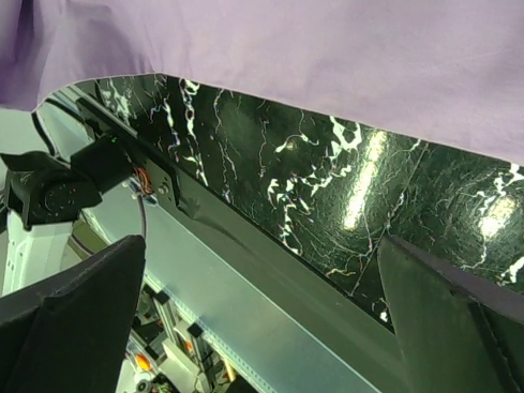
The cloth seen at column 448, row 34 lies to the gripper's right.
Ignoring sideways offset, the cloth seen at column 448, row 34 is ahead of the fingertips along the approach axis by 9.3 cm.
